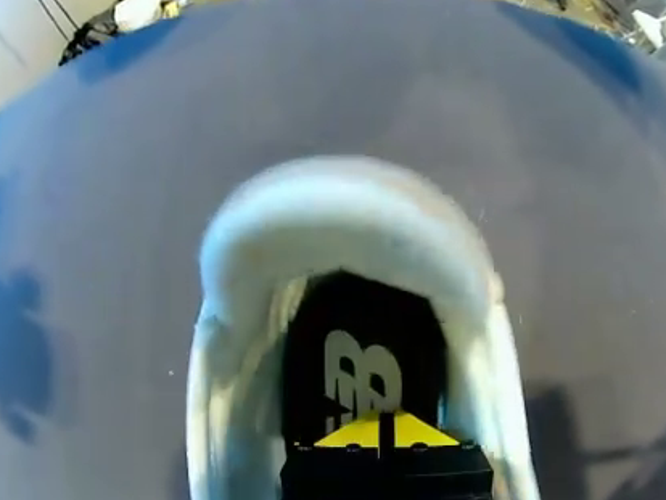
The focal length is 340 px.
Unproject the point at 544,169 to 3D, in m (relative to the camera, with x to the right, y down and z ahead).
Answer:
(0.124, -0.051, 0.171)

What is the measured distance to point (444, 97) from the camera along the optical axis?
0.621 feet

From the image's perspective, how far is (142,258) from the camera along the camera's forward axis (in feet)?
0.586

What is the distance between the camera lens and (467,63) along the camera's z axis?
0.197m

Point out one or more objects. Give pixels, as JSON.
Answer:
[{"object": "black insole", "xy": [361, 352]}]

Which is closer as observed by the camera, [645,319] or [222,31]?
[645,319]

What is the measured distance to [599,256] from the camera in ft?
0.504

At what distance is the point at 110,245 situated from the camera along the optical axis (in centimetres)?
18.4

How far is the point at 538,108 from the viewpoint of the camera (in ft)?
0.603

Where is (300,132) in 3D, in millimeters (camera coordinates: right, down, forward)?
(-21, -68, 190)

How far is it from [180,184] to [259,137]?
0.054 m

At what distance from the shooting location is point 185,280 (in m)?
0.172

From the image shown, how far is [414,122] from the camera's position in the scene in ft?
0.608

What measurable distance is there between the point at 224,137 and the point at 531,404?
9.01 inches

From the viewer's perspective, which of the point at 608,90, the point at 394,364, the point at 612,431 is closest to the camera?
the point at 394,364

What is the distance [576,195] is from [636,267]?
2.45 inches

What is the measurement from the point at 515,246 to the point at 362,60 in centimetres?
15.4

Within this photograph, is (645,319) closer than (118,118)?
Yes
